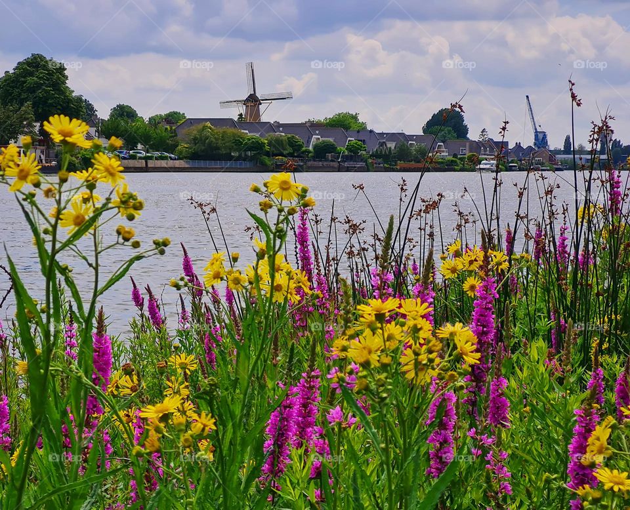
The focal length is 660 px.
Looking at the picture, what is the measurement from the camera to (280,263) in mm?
2377

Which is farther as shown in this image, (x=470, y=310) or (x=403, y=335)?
(x=470, y=310)

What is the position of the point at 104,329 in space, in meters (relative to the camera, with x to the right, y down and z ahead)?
(-0.74, 0.26, 2.33)

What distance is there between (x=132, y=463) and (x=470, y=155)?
4017 mm

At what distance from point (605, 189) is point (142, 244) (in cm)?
1070

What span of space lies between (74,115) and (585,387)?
224ft

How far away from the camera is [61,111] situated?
2329 inches

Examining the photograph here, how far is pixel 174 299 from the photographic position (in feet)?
30.8

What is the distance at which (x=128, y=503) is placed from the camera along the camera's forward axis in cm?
231

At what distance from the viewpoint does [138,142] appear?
71.4m

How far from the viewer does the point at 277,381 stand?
2715mm

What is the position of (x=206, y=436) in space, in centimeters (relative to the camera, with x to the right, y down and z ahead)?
(-31, 52, 192)

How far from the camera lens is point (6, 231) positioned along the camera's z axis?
1717 cm

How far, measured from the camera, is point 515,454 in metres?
2.64

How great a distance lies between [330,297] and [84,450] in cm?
250

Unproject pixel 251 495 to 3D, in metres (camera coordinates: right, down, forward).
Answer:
(-0.22, 0.83, 2.29)

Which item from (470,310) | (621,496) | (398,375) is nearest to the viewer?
(621,496)

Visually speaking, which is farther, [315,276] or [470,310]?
[470,310]

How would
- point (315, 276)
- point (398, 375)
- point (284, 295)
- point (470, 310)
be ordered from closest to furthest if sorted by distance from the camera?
point (398, 375), point (284, 295), point (315, 276), point (470, 310)

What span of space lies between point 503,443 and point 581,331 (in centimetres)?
265

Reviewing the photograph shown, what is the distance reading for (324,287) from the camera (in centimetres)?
437

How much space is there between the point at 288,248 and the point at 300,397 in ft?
31.1

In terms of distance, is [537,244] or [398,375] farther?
[537,244]
